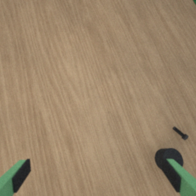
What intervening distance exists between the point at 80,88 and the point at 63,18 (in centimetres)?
12.3

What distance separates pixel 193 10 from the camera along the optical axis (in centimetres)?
31.9

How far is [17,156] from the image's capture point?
0.16m

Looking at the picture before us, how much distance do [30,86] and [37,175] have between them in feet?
0.34

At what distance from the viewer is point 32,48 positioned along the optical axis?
21.2 centimetres

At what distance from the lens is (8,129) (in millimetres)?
170

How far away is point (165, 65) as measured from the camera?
252 mm

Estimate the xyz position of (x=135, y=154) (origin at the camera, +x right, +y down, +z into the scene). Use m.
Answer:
(0.047, 0.071, 0.191)

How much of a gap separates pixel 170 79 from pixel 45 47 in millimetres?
197

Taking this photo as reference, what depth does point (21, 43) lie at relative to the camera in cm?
21.1

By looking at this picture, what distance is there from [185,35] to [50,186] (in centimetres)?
32.6

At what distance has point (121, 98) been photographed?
21.4 centimetres

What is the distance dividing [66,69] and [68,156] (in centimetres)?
11.4

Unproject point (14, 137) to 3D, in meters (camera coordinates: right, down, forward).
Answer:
(-0.093, 0.044, 0.169)

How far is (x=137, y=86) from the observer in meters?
0.23

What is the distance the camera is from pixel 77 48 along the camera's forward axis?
0.745ft

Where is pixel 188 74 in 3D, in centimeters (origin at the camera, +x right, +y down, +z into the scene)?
(15.0, -3.9, 25.6)
